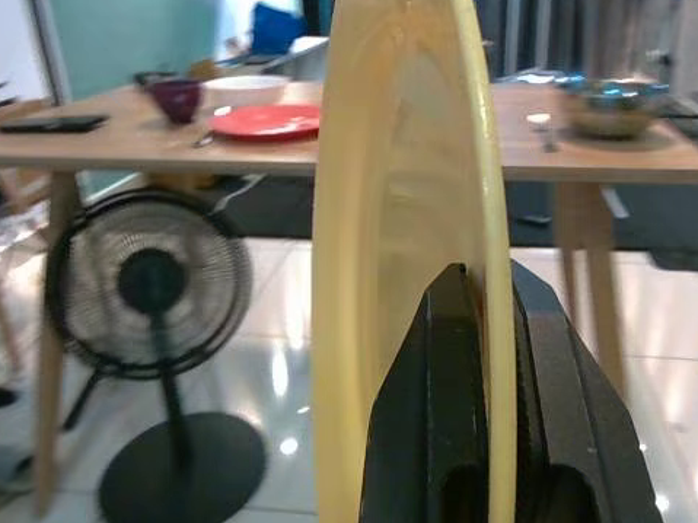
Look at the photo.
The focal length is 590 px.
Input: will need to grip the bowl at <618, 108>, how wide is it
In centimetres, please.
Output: 13.4cm
